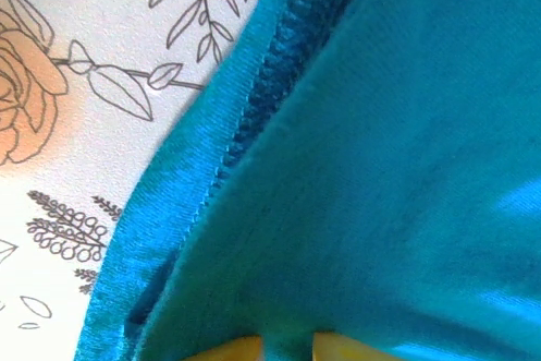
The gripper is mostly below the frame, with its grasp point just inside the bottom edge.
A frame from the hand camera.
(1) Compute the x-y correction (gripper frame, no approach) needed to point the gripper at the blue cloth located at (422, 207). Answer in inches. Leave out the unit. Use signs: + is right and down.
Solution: (1.1, -1.3)
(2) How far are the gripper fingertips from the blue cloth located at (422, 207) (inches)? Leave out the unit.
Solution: 1.7
